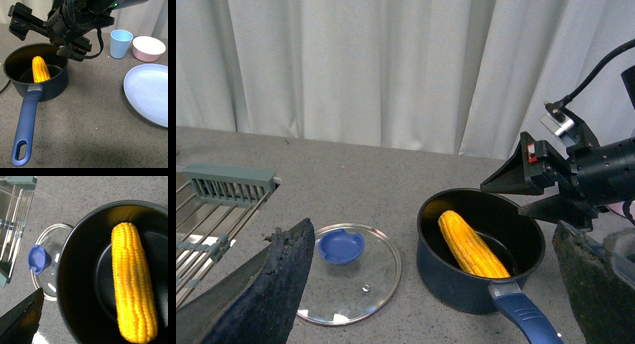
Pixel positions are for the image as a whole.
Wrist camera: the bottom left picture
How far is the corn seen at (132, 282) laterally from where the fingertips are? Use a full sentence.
The lateral shift required before the jaws line up with the corn seen at (132, 282) is 0.044 metres to the right.

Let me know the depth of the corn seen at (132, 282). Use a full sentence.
The corn seen at (132, 282) is at a depth of 0.183 metres.

